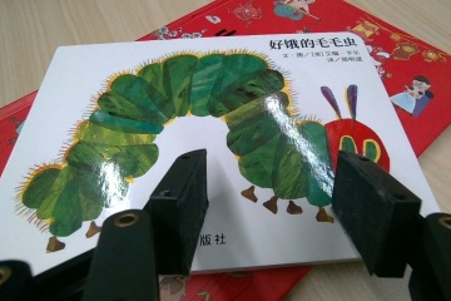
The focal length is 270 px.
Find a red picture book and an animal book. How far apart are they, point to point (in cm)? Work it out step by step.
Red picture book: at (432, 84), depth ≈ 15.4 cm
Animal book: at (274, 100), depth ≈ 13.6 cm
Difference across the image ≈ 9.3 cm
Depth difference = 15.4 - 13.6 = 1.8 cm
Straight-line distance = √(difference across the image² + depth difference²) = √(9.3² + 1.8²) = 9.5 cm
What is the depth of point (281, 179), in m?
0.114
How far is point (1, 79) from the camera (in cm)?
17.8
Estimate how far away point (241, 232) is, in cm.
9.1
